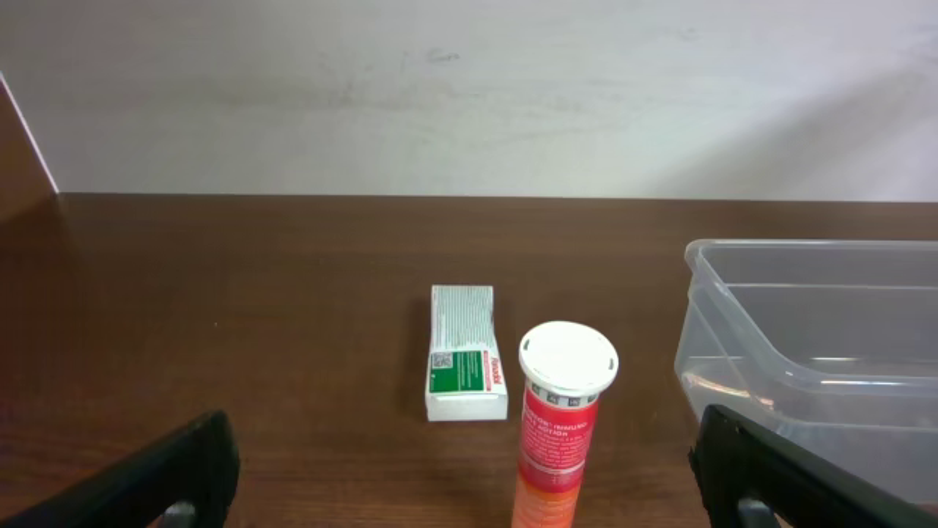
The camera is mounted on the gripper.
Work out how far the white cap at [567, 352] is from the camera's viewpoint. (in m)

The depth is 0.16 m.

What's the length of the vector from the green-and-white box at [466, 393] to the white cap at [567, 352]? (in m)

Close to 0.14 m.

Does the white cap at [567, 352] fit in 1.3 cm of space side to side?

No

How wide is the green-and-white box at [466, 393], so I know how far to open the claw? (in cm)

My estimate is 5 cm.

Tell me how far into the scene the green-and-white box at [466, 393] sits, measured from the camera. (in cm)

The camera is 29 cm from the green-and-white box at [466, 393].

